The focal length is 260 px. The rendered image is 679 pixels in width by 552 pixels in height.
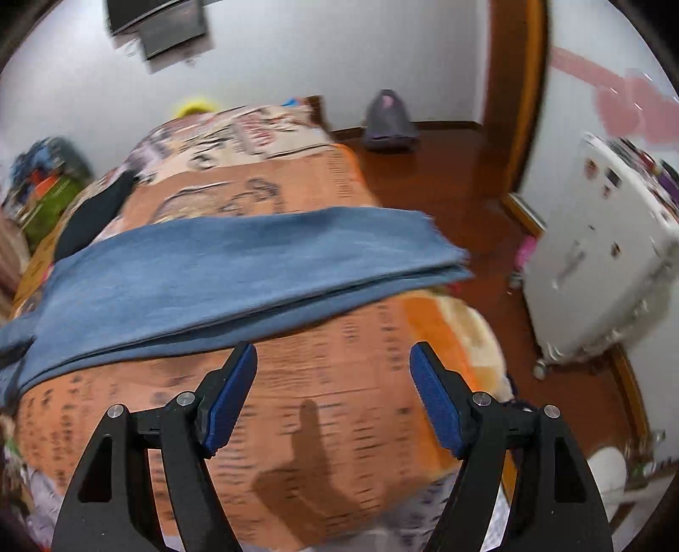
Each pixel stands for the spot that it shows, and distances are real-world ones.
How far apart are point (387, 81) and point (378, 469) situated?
1.90 metres

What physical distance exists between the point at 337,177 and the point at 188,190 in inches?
9.73

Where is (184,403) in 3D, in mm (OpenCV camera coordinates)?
(-46, 38, 66)

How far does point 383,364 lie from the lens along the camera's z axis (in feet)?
0.58

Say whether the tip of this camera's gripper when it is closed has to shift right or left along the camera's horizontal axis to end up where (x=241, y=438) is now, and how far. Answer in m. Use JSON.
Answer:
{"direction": "left", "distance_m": 0.057}

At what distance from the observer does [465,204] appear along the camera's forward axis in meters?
1.09

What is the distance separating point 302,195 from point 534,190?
3.537 feet

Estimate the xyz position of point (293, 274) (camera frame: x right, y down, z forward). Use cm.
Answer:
(-3.5, -0.7, 23.2)

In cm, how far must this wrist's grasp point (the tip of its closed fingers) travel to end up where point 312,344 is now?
6.4

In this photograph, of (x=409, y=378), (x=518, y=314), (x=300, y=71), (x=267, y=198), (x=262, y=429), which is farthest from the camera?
(x=300, y=71)

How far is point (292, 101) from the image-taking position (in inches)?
33.42

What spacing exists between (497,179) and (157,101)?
6.795 ft

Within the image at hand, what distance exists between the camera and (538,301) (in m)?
0.62

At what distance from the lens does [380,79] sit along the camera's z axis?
131.4 cm

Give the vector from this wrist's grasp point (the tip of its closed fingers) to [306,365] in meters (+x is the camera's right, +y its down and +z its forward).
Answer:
(-0.019, 0.022, 0.049)

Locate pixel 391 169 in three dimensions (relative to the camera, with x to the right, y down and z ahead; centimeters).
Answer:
(32.1, -61.1, 131.5)

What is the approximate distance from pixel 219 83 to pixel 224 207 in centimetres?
139.0

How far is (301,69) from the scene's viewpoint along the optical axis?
1178 millimetres

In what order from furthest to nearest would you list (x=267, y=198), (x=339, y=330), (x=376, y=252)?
(x=267, y=198) > (x=376, y=252) > (x=339, y=330)

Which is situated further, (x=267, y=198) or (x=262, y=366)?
(x=267, y=198)

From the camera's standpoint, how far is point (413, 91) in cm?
141.1

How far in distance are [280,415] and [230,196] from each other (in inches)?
12.89

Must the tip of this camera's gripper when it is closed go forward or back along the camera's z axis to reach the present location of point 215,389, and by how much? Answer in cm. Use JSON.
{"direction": "back", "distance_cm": 5.5}

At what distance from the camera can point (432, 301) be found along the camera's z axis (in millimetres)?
219

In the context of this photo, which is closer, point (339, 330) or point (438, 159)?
point (339, 330)

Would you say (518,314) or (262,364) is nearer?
(262,364)

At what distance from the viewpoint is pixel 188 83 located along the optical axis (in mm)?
1030
